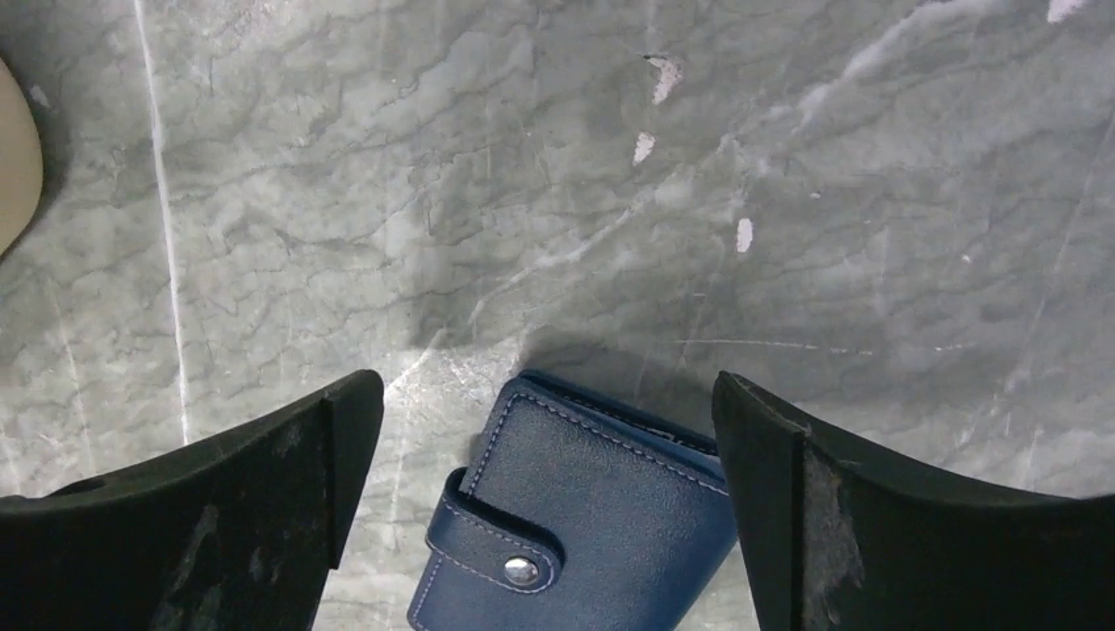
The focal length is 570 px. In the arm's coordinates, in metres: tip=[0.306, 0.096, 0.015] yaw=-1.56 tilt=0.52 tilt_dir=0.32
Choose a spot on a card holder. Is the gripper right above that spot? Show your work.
Card holder: pixel (583, 529)
Spot straight below the gripper: (545, 384)
Offset right in the picture ~ 0.012 m
Offset up in the picture ~ -0.040 m
Picture right, in the arm's axes = (cos(yaw), sin(yaw)) = (cos(-1.56), sin(-1.56)) = (0.011, -1.000)
Picture up, in the arm's axes = (-sin(yaw), cos(yaw)) = (1.000, 0.011)
Move = offset right * picture right + offset up * picture up = 0.012 * (0.011, -1.000) + (-0.040) * (1.000, 0.011) = (-0.040, -0.012) m
Target = tip + move = (0.306, 0.096) + (-0.040, -0.012) = (0.266, 0.084) m
Distance to move = sqrt((-0.040)**2 + (-0.012)**2) = 0.042 m
Lined up (within 0.02 m)? 0.042 >= 0.02, so no
